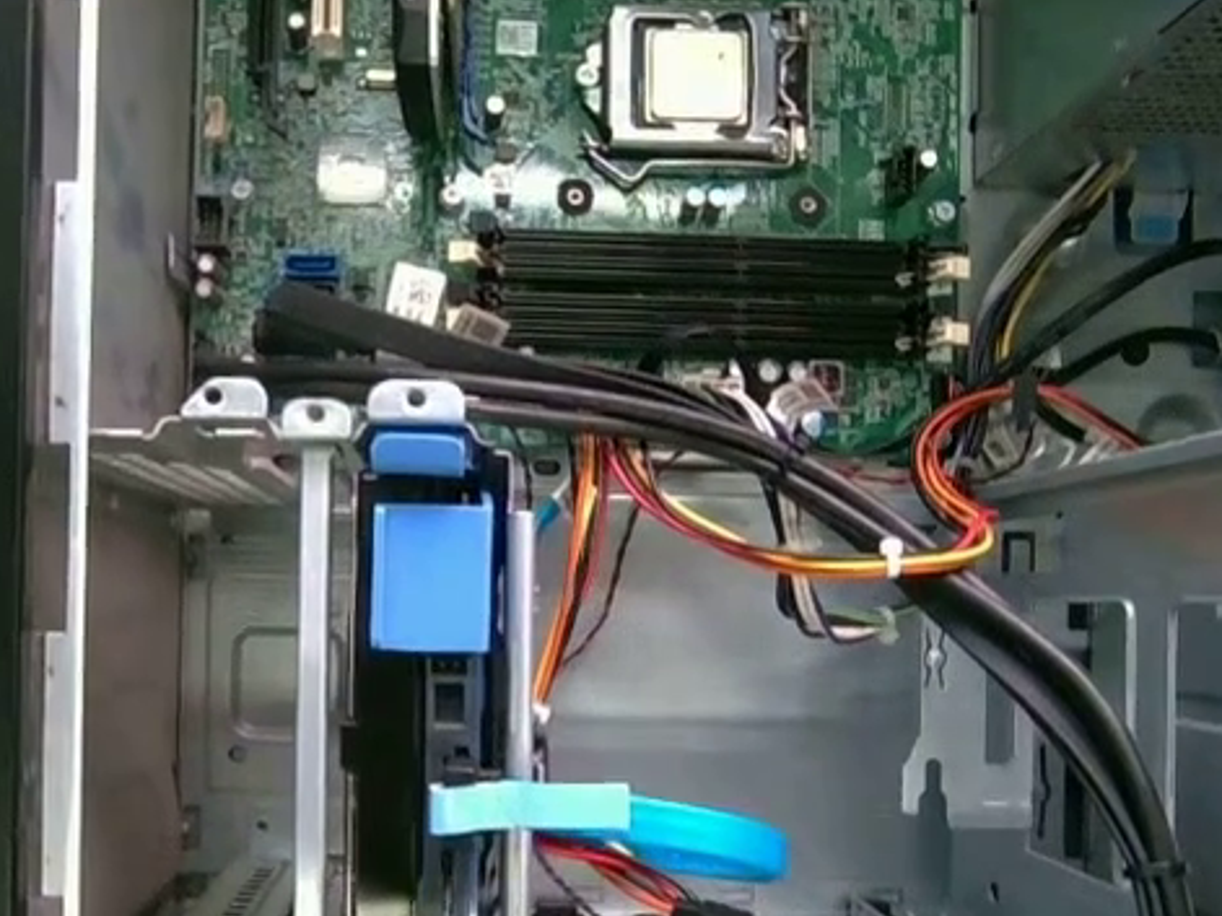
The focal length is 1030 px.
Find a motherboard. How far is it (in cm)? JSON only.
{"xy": [644, 167], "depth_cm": 32.5}
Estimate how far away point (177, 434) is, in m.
0.193
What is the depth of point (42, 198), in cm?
16.9
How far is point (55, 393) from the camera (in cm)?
17.1
